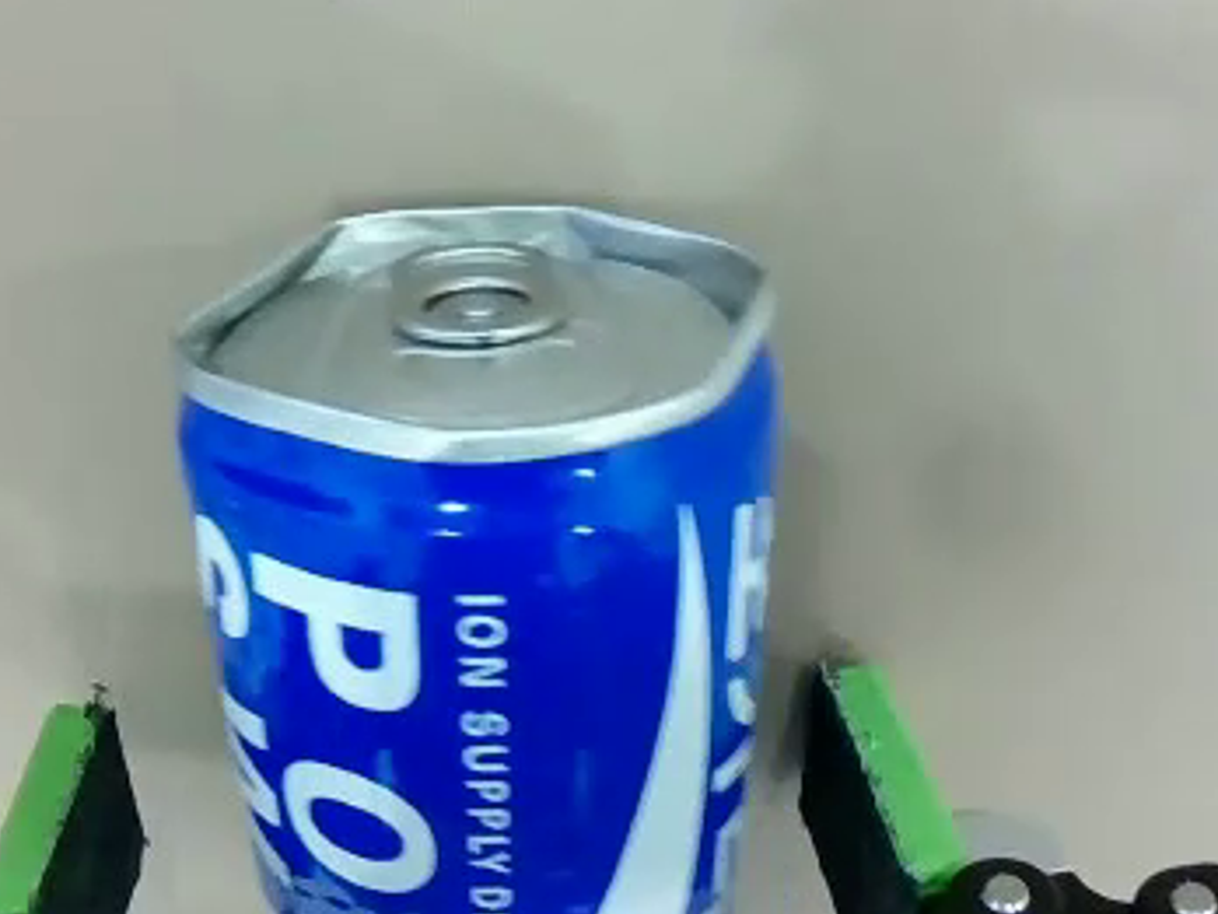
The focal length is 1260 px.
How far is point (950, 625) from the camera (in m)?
0.142
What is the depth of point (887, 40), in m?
0.118
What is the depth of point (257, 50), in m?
0.128
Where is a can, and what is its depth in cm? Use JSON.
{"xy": [477, 432], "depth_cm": 8.7}
